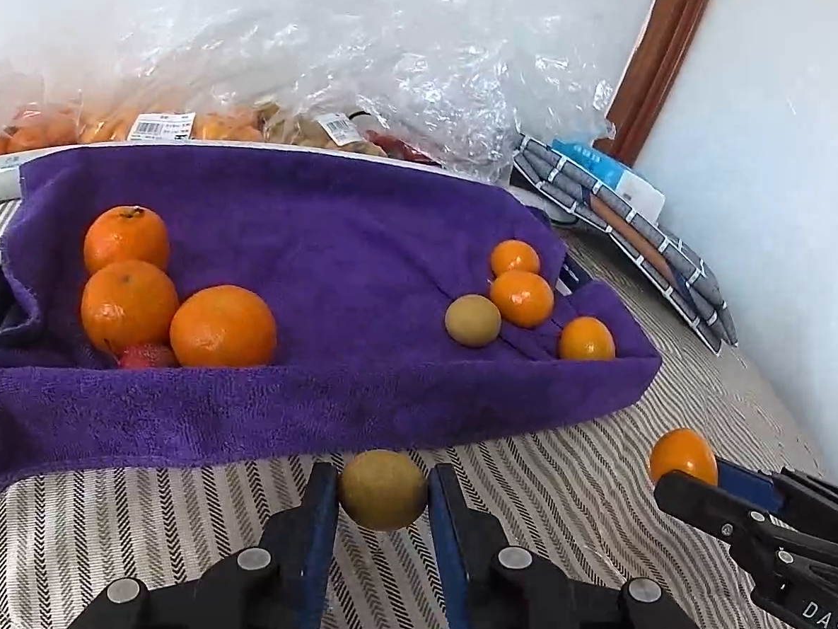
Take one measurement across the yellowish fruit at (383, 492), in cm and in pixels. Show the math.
Real size: about 2.3 cm
Endpoints: (383, 450), (383, 531)
Size in the image = 531 - 450 = 81 px
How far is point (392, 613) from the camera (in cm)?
12.0
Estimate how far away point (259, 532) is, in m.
0.13
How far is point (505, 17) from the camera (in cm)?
28.9
